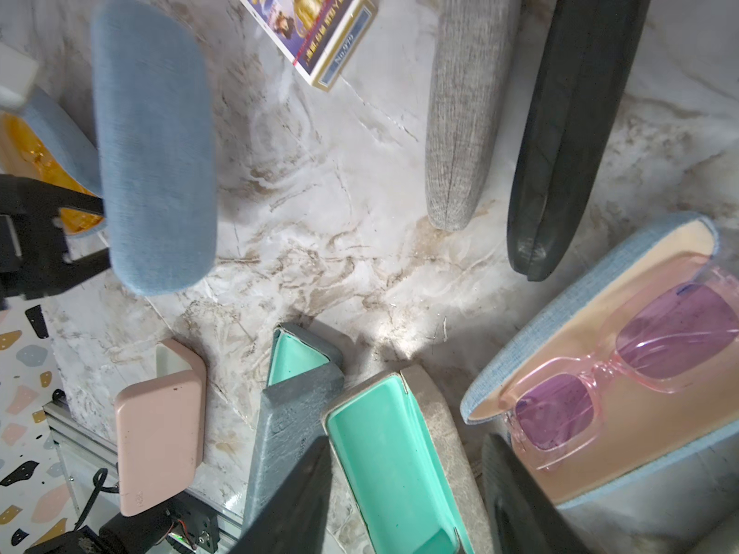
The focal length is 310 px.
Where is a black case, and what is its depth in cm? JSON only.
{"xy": [562, 143], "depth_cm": 13.1}
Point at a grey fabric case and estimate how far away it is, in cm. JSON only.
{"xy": [467, 120], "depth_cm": 14.2}
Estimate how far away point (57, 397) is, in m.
0.55
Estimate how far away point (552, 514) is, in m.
0.07
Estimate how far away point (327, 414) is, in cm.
22.1
